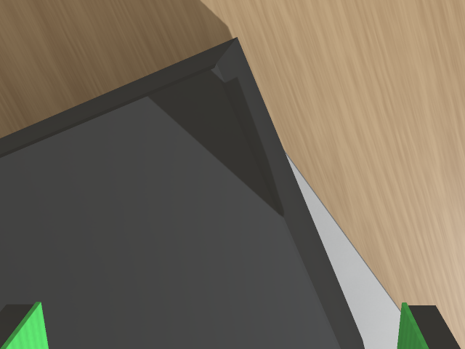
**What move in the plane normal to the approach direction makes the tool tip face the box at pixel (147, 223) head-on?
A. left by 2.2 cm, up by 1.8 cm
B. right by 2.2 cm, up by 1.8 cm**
A

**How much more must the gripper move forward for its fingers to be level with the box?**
2.1 cm

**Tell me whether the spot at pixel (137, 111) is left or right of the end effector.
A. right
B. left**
B

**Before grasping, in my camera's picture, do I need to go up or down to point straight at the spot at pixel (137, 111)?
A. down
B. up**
B

